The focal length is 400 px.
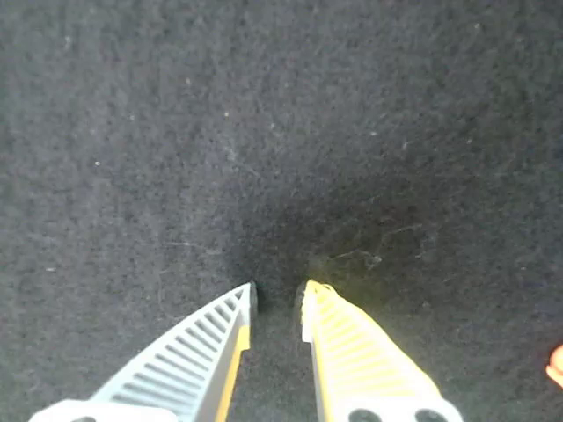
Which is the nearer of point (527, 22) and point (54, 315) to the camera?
point (527, 22)

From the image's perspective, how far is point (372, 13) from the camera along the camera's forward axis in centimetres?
10.0

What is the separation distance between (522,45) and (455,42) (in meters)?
0.017

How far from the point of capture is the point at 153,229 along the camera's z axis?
131 millimetres

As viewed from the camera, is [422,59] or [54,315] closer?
[422,59]

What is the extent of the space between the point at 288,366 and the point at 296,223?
62 mm

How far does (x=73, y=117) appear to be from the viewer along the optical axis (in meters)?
0.117

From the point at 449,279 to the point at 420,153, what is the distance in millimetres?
45

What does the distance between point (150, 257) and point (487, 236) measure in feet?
0.358

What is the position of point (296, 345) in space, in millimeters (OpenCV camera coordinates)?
(9, 51, 148)

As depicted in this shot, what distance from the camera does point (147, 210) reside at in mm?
128

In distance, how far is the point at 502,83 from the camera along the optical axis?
10.5cm

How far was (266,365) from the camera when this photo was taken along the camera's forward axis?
154 mm

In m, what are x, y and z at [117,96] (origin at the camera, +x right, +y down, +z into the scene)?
(-0.044, -0.031, 0.113)

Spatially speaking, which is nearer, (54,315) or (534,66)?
(534,66)

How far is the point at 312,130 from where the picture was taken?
0.113 meters

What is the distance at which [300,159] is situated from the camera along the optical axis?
0.385 ft

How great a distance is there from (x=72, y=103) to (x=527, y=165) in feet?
0.430

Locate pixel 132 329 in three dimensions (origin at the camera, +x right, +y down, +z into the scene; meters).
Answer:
(-0.052, 0.046, 0.151)

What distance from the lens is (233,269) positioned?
0.136 meters

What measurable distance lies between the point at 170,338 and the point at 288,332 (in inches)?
2.47
